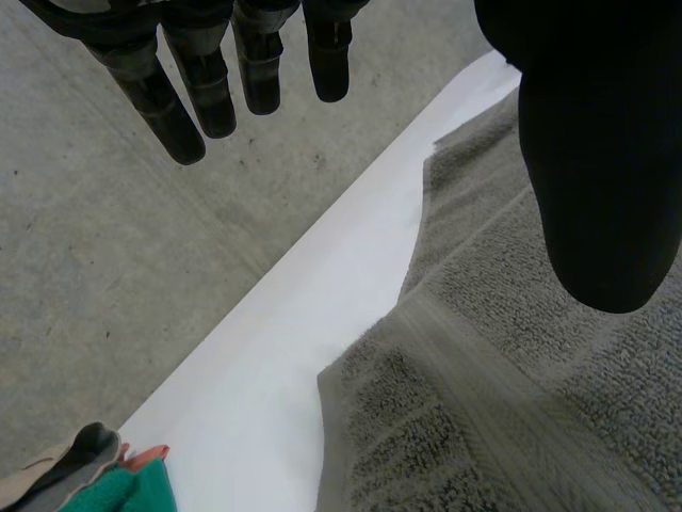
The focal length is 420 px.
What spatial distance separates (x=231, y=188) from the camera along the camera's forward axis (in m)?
0.647

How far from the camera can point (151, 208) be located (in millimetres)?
587

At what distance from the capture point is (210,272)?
627mm

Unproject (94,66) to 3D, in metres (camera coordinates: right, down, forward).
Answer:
(-0.332, -0.259, 0.556)

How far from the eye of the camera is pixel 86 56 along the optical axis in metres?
0.552

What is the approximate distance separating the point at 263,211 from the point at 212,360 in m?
0.254

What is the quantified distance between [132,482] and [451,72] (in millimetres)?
908

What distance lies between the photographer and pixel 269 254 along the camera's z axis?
0.674m

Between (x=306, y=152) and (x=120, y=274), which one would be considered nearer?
(x=120, y=274)

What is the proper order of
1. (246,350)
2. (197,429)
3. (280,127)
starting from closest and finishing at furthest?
(197,429) → (246,350) → (280,127)

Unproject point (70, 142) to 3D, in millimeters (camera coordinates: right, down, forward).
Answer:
(-352, -152, 539)

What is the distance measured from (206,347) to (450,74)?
2.431 ft

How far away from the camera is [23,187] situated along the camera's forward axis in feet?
1.682

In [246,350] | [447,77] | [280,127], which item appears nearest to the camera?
[246,350]

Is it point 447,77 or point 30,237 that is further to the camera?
point 447,77

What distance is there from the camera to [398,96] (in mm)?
821

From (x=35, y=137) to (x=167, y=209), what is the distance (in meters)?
0.176

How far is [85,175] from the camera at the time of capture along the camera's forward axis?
547 millimetres

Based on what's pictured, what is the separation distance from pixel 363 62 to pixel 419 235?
0.517 meters

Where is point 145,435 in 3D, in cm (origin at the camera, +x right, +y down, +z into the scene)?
(-22.3, 20.0, 47.2)

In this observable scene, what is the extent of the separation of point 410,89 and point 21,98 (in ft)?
2.108

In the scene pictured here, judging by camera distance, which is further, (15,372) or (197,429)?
(15,372)

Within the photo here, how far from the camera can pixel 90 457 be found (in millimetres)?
372
